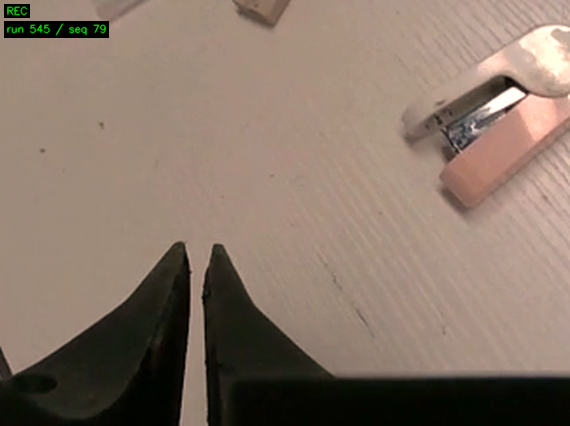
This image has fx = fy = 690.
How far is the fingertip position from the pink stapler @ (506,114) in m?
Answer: 0.140 metres
